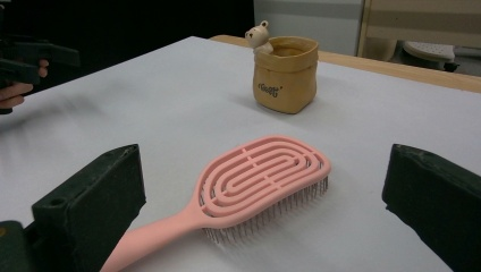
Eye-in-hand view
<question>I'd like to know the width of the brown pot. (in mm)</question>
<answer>73</answer>
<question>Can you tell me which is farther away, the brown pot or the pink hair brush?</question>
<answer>brown pot</answer>
